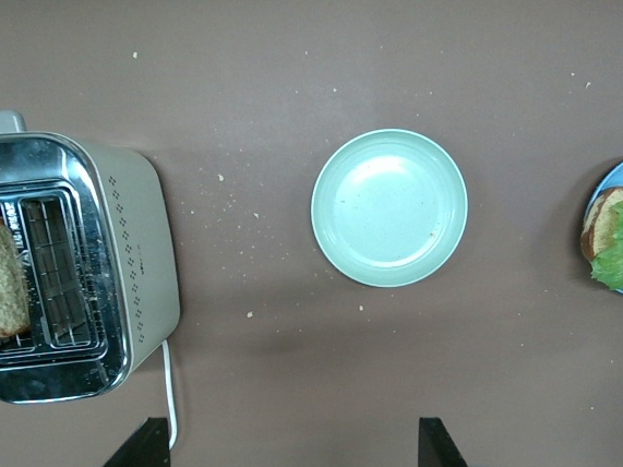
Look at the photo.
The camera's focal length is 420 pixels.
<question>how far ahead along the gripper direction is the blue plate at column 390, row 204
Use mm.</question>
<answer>~397 mm</answer>
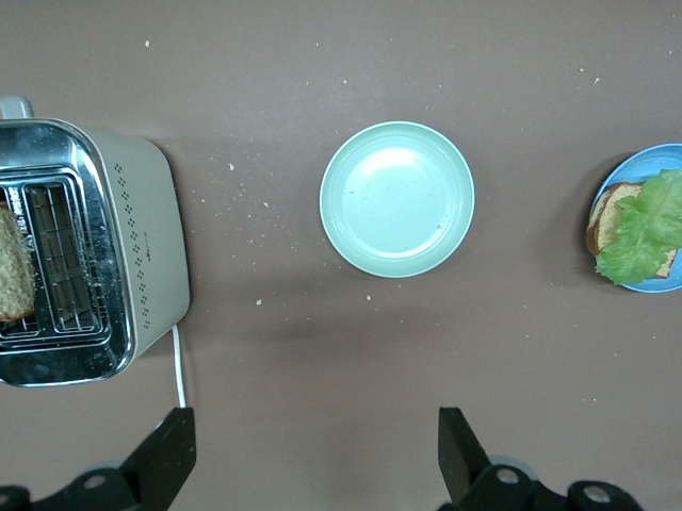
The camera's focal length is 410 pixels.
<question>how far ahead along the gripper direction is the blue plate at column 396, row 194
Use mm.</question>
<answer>~390 mm</answer>
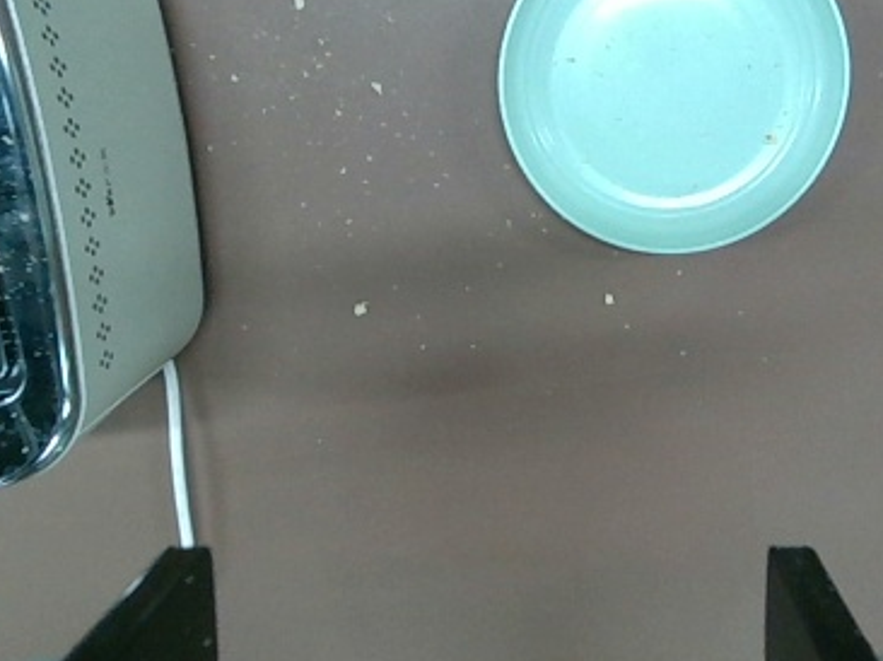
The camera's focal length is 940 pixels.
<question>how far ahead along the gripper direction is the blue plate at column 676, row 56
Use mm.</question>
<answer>~389 mm</answer>
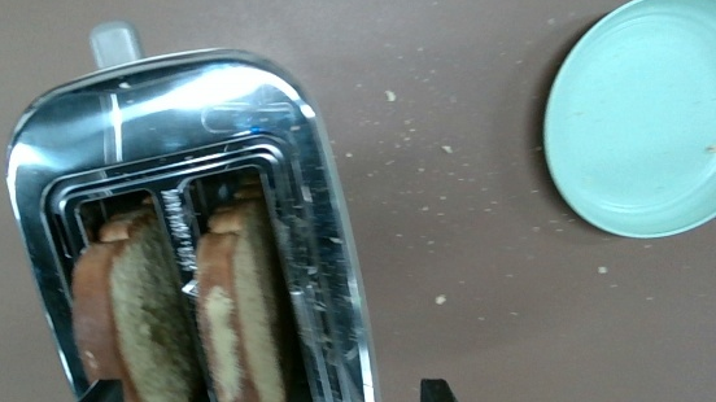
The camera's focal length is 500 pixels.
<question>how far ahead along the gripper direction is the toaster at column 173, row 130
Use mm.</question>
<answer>~68 mm</answer>
